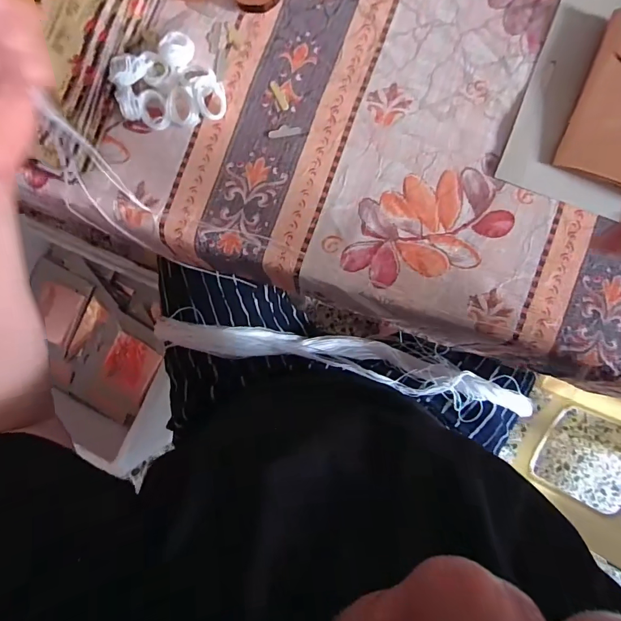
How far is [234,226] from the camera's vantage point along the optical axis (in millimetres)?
351

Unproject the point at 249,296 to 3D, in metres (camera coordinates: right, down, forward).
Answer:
(-0.080, -0.018, 0.535)

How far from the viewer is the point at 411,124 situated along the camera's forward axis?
0.351 m

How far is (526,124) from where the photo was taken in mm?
342

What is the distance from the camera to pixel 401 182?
1.141 ft

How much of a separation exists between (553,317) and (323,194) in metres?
0.217

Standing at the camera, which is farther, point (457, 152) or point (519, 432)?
point (519, 432)

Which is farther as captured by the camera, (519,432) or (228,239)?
(519,432)

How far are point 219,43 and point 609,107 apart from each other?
33.0 centimetres

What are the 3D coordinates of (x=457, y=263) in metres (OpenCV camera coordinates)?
(0.124, -0.039, 0.345)

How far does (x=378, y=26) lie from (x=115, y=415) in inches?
35.52

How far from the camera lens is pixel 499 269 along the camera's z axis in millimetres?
343

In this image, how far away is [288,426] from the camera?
0.471 m

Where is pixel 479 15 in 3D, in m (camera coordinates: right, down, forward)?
(0.145, -0.253, 0.352)

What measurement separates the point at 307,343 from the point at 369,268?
0.690ft

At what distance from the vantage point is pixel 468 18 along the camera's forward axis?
1.154ft

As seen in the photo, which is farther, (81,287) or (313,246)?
(81,287)

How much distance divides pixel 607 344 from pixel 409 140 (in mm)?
233

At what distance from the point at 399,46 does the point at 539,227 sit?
19.6cm

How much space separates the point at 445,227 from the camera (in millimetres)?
345

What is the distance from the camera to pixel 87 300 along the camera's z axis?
93.7 cm
